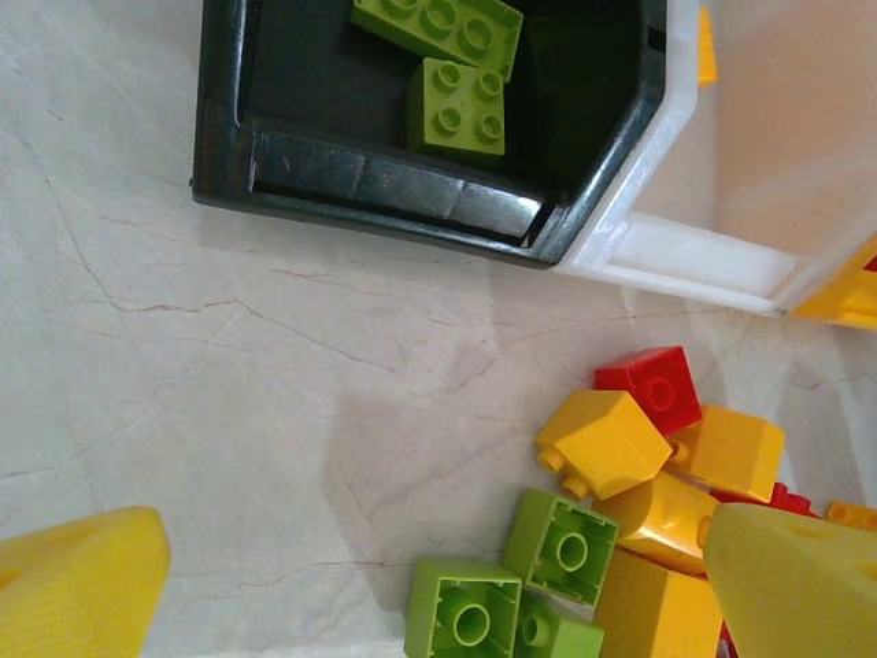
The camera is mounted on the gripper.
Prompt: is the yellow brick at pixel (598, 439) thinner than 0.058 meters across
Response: yep

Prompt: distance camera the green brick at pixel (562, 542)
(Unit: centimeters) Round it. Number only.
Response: 19

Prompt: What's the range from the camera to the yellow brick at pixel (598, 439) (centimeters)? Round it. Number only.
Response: 20

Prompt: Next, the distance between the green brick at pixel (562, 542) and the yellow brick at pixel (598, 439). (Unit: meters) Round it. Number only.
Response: 0.04

